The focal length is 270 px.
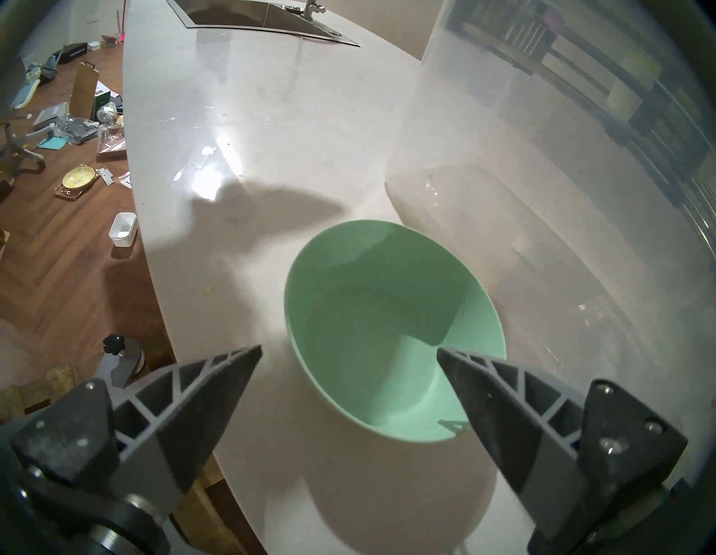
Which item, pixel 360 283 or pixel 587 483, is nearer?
pixel 587 483

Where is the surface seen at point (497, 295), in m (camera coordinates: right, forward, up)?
(0.123, 0.225, -0.018)

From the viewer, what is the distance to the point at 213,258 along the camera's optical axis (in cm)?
16.7

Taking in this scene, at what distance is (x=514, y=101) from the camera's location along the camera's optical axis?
0.154 metres

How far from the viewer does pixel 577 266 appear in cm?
16.4

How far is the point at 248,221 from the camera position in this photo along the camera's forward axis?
0.193 m

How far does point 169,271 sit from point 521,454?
0.183 m

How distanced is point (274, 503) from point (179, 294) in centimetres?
11.7

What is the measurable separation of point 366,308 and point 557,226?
0.138 meters

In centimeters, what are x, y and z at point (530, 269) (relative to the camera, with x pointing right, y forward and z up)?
(13.1, 19.2, 0.4)

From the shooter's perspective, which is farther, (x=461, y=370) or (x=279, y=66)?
(x=279, y=66)

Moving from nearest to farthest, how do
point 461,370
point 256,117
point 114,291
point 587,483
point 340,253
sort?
point 587,483 < point 461,370 < point 340,253 < point 256,117 < point 114,291

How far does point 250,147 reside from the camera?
0.245 metres

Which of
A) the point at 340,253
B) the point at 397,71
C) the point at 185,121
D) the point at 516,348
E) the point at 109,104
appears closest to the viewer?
the point at 340,253

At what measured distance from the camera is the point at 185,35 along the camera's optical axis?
0.392 meters

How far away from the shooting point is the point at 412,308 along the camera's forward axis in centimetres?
18.7

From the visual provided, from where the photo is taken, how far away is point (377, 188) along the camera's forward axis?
0.272 m

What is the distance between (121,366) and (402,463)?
82.6cm

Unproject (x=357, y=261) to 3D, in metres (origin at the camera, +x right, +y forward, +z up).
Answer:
(0.002, 0.174, 0.008)

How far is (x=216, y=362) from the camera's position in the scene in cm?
8.4

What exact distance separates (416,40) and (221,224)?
1356 millimetres

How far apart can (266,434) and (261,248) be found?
11.4cm
